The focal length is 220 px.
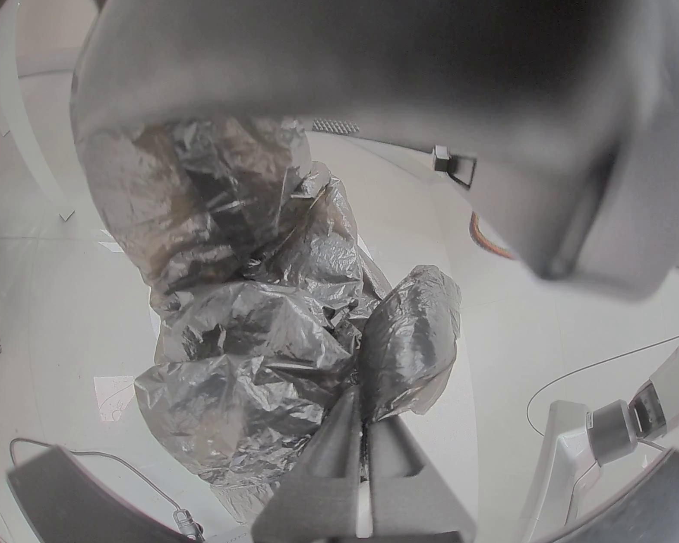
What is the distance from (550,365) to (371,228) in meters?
0.818

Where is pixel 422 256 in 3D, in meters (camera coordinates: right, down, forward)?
(0.321, -0.058, 0.826)

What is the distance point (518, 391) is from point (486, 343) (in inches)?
9.36

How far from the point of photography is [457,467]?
63.0 centimetres

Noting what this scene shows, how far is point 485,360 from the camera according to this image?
0.766 meters

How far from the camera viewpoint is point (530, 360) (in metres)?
0.621

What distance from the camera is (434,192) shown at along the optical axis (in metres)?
1.006

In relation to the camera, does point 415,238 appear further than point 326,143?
Yes

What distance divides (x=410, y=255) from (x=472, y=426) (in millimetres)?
796

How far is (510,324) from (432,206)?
63.4 centimetres

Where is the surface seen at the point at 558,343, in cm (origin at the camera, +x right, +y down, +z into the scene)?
(76.1, 25.2, 54.2)

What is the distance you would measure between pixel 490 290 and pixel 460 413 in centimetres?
51.4

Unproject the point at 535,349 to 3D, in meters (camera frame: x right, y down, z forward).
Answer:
(0.711, 0.287, 0.612)

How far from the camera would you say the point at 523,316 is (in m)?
0.659

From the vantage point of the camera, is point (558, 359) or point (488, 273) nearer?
point (558, 359)

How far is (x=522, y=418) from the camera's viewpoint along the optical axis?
60.0 cm

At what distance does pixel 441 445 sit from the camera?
0.616 meters

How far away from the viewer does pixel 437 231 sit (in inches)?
37.76

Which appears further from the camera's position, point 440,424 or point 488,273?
point 488,273

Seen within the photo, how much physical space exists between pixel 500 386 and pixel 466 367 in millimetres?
161

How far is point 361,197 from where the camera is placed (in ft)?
2.294
